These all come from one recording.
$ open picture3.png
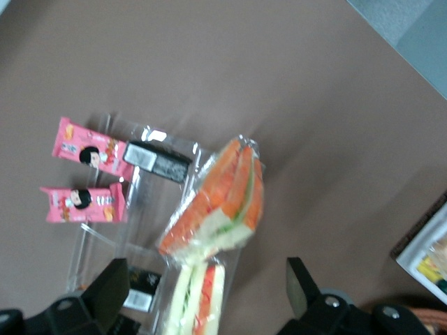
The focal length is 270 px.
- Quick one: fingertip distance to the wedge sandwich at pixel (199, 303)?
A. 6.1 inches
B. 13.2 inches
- A
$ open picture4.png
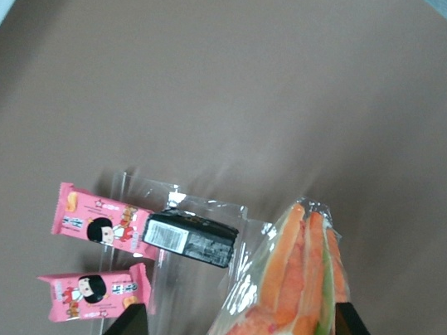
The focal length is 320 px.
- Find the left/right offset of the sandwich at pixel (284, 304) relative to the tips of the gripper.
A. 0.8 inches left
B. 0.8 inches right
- B
